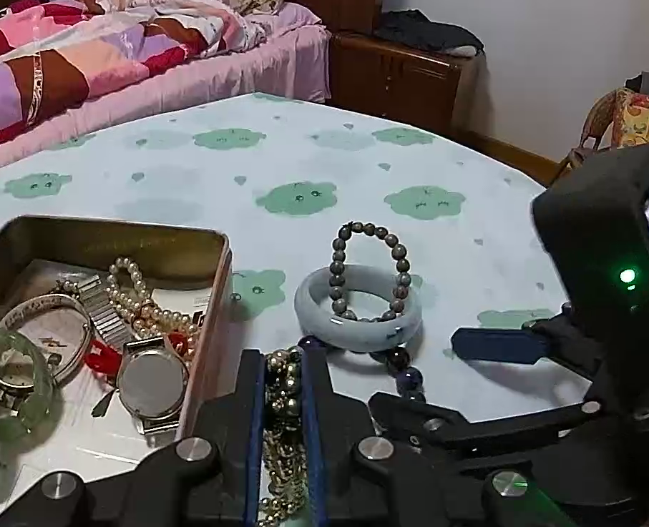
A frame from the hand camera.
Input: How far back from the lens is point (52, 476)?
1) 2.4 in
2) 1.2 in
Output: 1) 2.4 in
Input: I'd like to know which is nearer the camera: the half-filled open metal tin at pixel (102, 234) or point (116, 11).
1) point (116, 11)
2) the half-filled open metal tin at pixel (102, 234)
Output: 2) the half-filled open metal tin at pixel (102, 234)
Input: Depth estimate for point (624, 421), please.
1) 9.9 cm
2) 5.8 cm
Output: 1) 9.9 cm
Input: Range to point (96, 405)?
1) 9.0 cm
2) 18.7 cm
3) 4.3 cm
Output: 2) 18.7 cm
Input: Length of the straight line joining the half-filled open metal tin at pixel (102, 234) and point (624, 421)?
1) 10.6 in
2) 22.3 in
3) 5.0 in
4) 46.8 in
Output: 1) 10.6 in
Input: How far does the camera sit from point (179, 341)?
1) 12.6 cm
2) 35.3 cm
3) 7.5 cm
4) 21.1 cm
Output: 4) 21.1 cm
